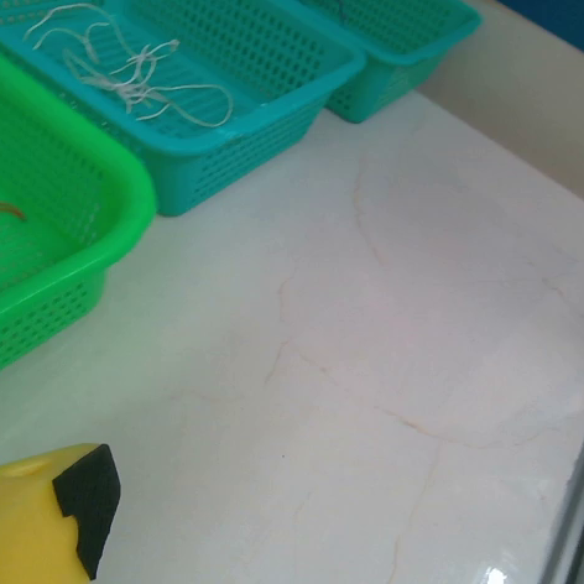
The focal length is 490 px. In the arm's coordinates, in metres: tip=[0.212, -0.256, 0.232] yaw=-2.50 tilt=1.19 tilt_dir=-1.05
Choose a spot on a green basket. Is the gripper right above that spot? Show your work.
Green basket: pixel (29, 154)
Where the gripper would land: below the picture
Gap right in the picture ≈ -0.188 m
Gap up in the picture ≈ 0.251 m
Picture right, in the arm's axes = (cos(yaw), sin(yaw)) = (cos(-2.50), sin(-2.50)) = (-0.801, -0.598)
Picture up, in the arm's axes = (-sin(yaw), cos(yaw)) = (0.598, -0.801)
Move = gap right × picture right + gap up × picture up = -0.188 × (-0.801, -0.598) + 0.251 × (0.598, -0.801) = (0.301, -0.089) m
Target = tip + move = (0.212, -0.256) + (0.301, -0.089) = (0.513, -0.345) m
Length of the move = √(0.301² + (-0.089)²) = 0.314 m
Lined up (within 0.02 m)? 0.314 ≥ 0.02, so no
